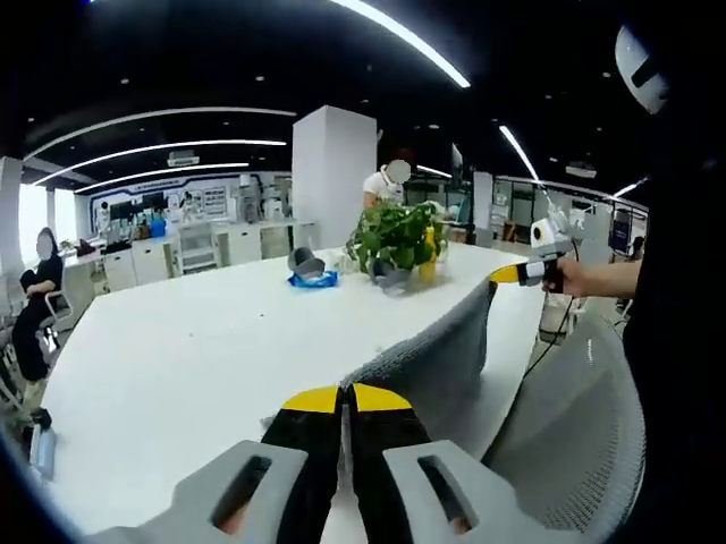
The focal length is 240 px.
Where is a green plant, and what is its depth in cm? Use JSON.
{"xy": [389, 232], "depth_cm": 82.2}
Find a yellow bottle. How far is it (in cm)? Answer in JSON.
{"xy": [427, 271], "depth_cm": 85.9}
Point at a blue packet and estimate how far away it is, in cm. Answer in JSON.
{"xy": [329, 280], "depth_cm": 82.9}
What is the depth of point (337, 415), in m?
0.083
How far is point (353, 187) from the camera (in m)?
3.622
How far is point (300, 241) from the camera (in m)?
3.483
